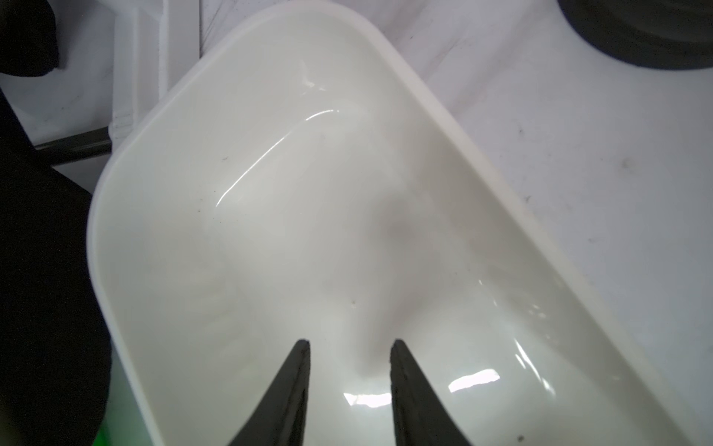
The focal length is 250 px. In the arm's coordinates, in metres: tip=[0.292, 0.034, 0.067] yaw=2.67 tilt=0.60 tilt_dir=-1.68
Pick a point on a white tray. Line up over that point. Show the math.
White tray: pixel (116, 309)
Spot straight below the gripper: (370, 317)
Offset right in the image ≈ -0.107 m
Offset up in the image ≈ 0.010 m
Image right, in the arm's axes = (cos(yaw), sin(yaw)) = (cos(2.67), sin(2.67)) = (-0.891, 0.454)
Image up, in the arm's axes = (-sin(yaw), cos(yaw)) = (-0.454, -0.891)
Move = offset right × image right + offset up × image up = -0.107 × (-0.891, 0.454) + 0.010 × (-0.454, -0.891) = (0.091, -0.057) m
New position = tip + move = (0.292, 0.034) + (0.091, -0.057) = (0.383, -0.023) m
Distance to move = √(0.091² + (-0.057)²) = 0.107 m
Lined up before moving (within 0.02 m)? 0.107 ≥ 0.02, so no
